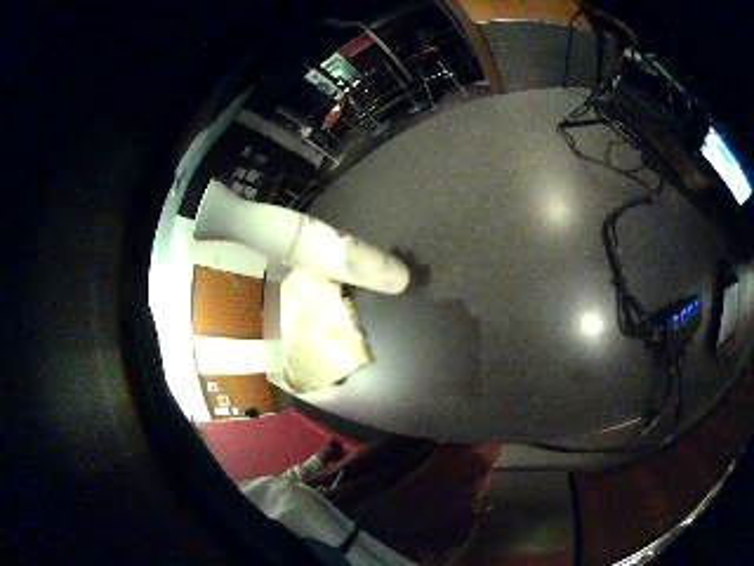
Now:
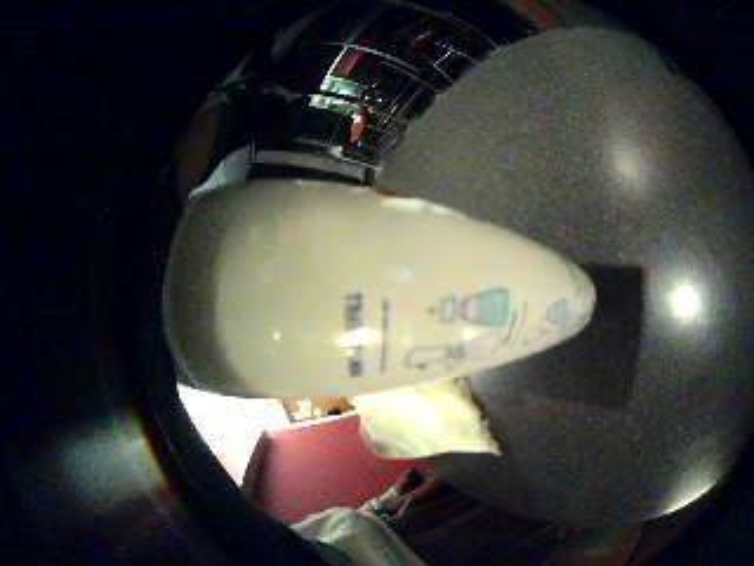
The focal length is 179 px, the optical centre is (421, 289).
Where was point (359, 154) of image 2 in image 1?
[322, 141]
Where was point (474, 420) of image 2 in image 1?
[358, 341]
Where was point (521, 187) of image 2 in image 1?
[399, 217]
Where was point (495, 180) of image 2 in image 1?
[390, 210]
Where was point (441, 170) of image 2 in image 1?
[370, 196]
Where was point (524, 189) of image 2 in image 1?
[399, 218]
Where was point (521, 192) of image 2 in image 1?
[398, 219]
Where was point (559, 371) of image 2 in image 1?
[396, 303]
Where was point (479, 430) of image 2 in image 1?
[359, 347]
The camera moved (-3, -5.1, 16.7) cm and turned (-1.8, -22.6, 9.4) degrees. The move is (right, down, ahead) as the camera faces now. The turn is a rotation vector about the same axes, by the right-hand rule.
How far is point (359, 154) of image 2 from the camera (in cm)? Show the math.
Match in image 1: (322, 141)
Lens distortion: too large to triangulate
Depth ≈ 254.7 cm
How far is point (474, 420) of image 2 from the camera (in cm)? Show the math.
Match in image 1: (358, 341)
Lens distortion: too large to triangulate
Depth ≈ 15.7 cm
